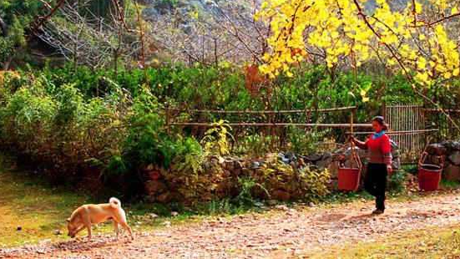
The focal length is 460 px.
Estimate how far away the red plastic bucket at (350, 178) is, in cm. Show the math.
Opposite edges: (349, 167), (349, 191)
Physical size: about 31.2 cm
Size in the image = 191 - 167 = 24 px
Distance from the camera = focal length * physical size / size in the image = 460 * 31.2 / 24 = 598.0 cm
